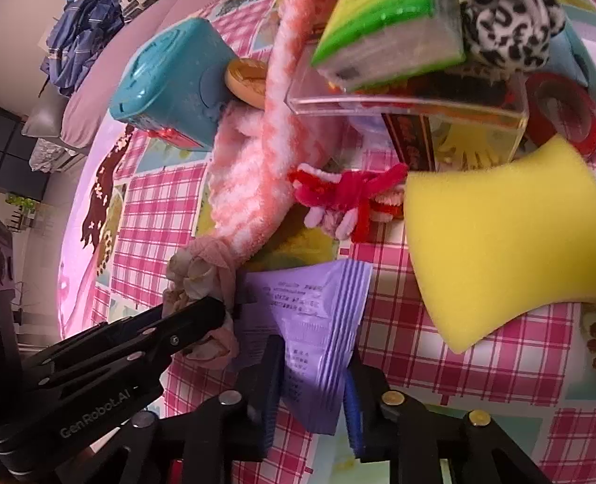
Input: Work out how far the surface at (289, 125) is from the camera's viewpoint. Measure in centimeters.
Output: I'd estimate 13.4 cm.
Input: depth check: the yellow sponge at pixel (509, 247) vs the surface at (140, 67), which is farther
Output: The surface at (140, 67) is the more distant one.
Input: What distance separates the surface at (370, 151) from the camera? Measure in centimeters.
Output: About 15.6 cm from the camera.
